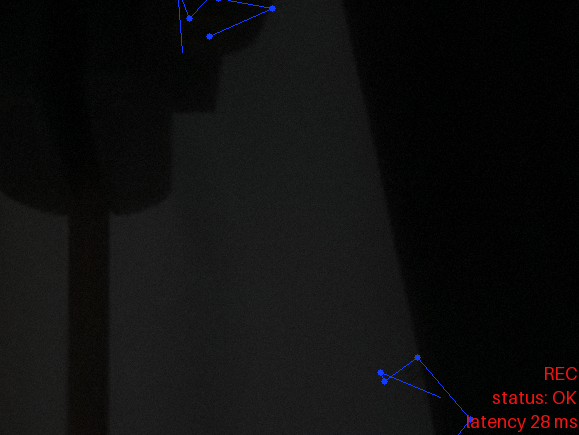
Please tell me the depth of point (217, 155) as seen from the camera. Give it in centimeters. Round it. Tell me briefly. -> Approximately 14 centimetres.
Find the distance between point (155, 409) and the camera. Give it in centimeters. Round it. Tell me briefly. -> Roughly 15 centimetres.
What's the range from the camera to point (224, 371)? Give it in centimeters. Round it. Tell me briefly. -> 15 centimetres, roughly.
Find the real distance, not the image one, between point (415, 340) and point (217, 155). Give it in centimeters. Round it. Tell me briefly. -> About 5 centimetres.
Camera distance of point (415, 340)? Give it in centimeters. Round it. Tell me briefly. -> That's 15 centimetres.
